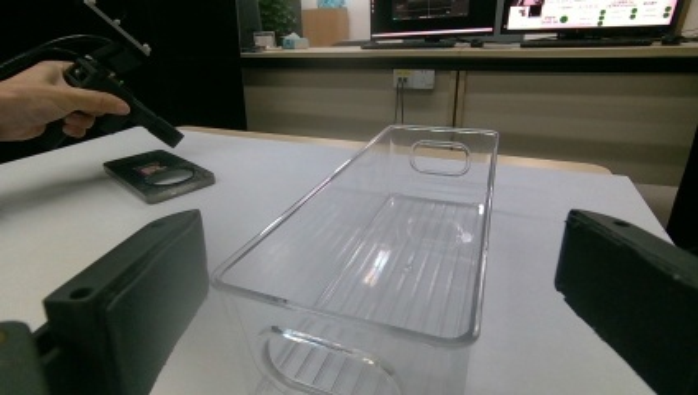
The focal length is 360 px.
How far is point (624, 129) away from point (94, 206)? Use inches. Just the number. 64.8
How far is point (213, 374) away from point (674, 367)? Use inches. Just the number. 7.4
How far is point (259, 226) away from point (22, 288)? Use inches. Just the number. 6.8
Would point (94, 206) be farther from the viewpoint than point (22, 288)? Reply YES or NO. YES
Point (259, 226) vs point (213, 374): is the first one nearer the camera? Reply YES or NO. NO
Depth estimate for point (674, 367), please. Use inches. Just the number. 2.5
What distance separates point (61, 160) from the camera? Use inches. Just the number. 20.4
